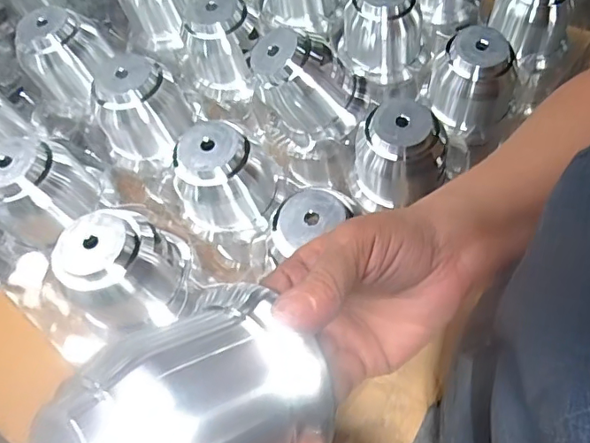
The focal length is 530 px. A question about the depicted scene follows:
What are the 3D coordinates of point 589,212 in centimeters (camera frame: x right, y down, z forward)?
(11.9, -0.3, 20.0)

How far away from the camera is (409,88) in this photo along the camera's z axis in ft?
1.73

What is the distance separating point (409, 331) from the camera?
0.828 ft

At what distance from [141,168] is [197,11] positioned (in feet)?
0.50

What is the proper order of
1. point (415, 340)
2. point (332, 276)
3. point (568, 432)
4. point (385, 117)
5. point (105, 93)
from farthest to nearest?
1. point (105, 93)
2. point (385, 117)
3. point (415, 340)
4. point (332, 276)
5. point (568, 432)

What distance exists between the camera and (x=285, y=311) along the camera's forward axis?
21.3cm

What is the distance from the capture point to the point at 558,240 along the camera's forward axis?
0.21m

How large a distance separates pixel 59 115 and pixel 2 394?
257mm

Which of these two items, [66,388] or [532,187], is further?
[532,187]

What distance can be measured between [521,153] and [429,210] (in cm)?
7.8

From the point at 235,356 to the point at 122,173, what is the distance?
1.087 feet

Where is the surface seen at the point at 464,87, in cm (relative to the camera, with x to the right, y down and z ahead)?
(14.5, -11.3, 42.5)

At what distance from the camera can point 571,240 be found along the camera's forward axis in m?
0.20

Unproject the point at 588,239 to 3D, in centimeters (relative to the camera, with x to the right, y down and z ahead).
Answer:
(11.6, 0.8, 19.6)

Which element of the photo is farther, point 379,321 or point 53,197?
point 53,197

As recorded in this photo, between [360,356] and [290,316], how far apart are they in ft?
0.17

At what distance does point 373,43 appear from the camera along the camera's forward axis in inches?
19.04

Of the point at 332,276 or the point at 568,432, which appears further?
the point at 332,276

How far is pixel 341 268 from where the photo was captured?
0.23m

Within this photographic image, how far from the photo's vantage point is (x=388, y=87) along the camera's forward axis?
0.53m

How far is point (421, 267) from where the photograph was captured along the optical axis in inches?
9.62

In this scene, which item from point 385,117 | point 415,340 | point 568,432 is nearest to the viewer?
point 568,432

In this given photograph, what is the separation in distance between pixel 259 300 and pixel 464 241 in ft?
0.34
